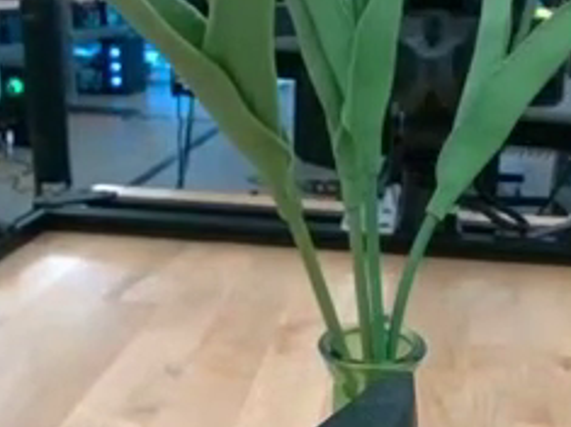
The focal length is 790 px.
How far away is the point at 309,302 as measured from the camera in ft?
2.078

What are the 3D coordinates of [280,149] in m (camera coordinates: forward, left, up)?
(0.222, 0.000, 0.017)

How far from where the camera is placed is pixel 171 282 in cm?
67.4

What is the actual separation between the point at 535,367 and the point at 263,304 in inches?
8.74

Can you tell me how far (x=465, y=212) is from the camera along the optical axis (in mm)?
811

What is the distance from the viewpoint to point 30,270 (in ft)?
2.300

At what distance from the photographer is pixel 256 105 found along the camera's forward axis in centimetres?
21.9

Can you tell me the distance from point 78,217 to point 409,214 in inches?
12.60

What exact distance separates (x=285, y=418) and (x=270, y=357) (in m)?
0.082

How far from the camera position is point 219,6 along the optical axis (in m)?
0.204

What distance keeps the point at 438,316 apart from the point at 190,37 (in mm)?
439

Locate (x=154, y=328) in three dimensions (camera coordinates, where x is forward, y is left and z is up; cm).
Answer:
(58.7, 9.1, -8.4)

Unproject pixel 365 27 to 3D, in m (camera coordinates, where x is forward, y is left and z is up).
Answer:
(0.250, -0.026, 0.057)

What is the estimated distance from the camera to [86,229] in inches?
32.01

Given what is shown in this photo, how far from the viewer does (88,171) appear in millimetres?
3458

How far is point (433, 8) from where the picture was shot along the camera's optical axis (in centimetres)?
58.4
